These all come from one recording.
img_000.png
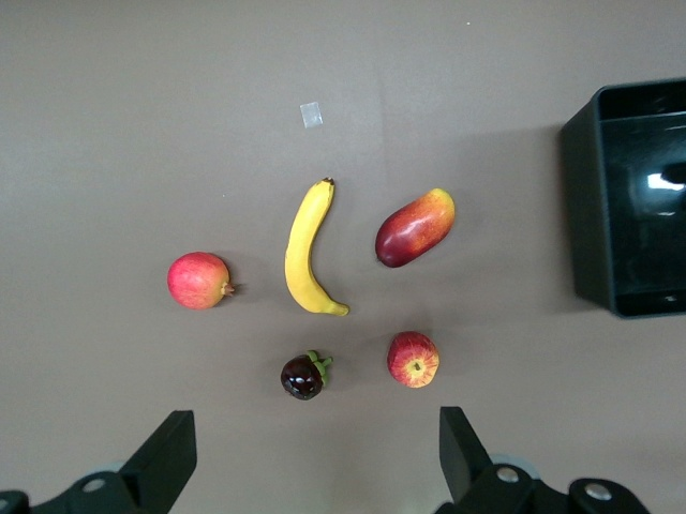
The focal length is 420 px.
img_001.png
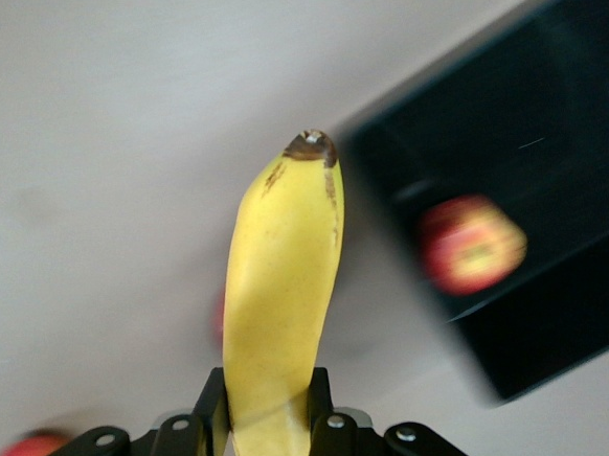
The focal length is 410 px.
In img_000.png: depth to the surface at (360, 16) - 0.522 m
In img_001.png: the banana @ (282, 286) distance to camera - 0.115 m
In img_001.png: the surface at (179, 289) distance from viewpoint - 0.359 m
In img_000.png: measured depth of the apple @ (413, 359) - 0.541 m
